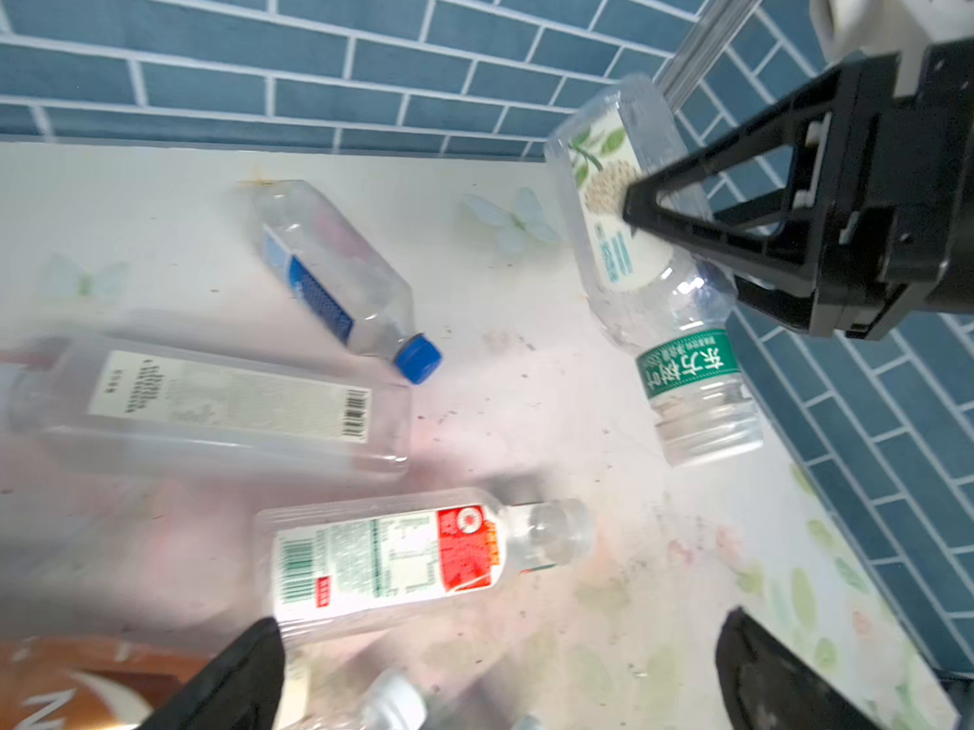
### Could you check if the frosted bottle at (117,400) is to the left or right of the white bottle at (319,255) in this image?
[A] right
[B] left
B

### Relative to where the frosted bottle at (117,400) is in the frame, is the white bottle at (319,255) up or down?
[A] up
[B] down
A

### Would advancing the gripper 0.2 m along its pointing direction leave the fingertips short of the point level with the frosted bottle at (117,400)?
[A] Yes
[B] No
B

